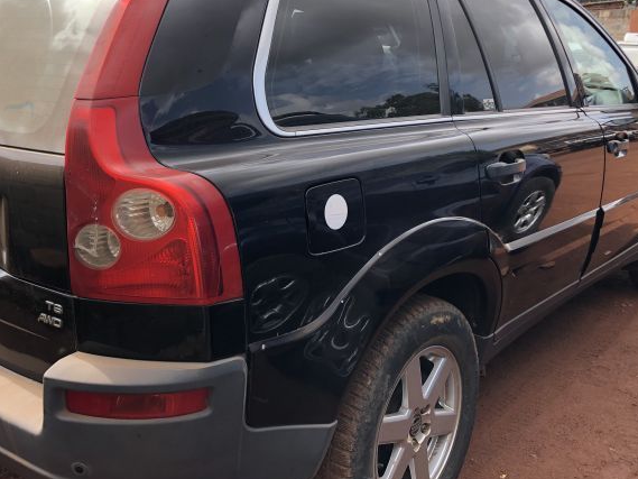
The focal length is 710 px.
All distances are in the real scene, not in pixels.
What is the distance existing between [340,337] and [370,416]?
302 millimetres

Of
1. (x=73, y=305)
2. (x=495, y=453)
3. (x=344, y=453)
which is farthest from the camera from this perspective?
(x=495, y=453)

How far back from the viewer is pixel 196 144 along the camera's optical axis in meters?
1.64

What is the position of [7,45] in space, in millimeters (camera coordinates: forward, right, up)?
(1873, -846, 527)

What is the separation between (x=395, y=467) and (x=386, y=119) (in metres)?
1.07

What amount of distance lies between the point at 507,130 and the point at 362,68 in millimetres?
705

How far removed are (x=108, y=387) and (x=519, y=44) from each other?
224 cm

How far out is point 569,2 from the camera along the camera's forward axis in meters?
3.53

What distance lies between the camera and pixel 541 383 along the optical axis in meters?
3.46

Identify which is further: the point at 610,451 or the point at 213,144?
the point at 610,451

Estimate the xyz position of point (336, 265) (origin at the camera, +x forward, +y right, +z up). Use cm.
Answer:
(180, 4, -6)

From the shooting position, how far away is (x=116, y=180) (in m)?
1.50

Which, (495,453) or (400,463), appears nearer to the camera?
(400,463)

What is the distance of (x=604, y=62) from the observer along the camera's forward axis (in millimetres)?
3774

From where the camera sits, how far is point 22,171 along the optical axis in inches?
63.8

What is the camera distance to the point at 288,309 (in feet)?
5.57

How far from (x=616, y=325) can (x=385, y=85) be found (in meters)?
2.67

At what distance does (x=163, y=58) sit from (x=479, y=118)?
1328mm

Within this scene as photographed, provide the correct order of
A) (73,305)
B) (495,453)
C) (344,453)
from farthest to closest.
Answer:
(495,453), (344,453), (73,305)

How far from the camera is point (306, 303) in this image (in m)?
1.74

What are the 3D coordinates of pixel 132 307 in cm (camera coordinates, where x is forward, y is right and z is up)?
(156, -41, -15)

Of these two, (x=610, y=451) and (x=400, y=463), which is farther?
(x=610, y=451)

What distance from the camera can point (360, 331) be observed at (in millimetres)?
1888
